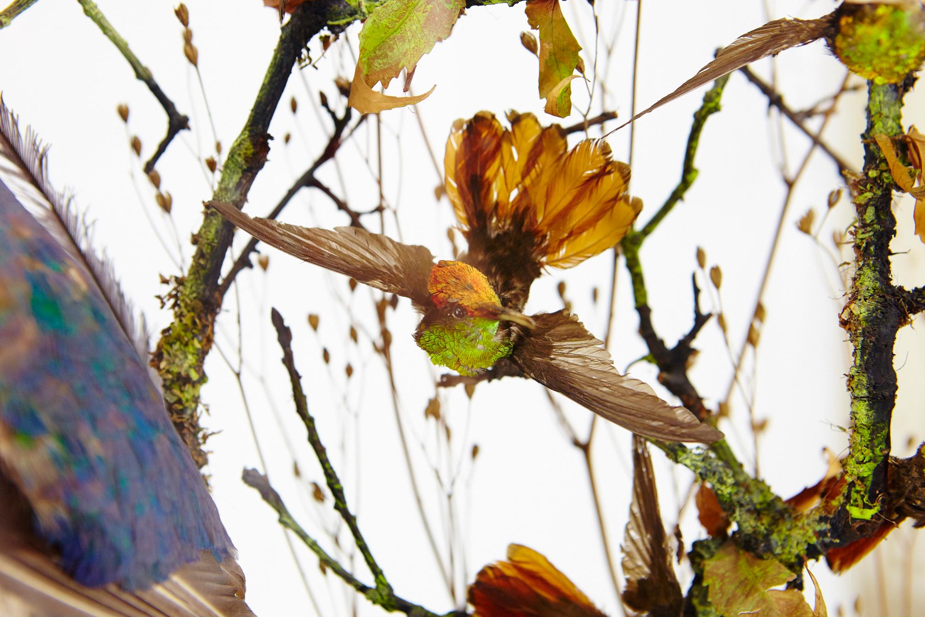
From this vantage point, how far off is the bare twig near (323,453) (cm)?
That's 18.4 cm.
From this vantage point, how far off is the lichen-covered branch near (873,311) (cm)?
That's 15.1 cm.
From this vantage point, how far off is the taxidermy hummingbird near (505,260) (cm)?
That's 16.4 cm.
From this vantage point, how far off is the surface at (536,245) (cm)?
That's 16.5 cm.
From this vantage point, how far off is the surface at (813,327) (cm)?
That's 23.5 cm.
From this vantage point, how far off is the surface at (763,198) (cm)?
That's 22.3 cm.
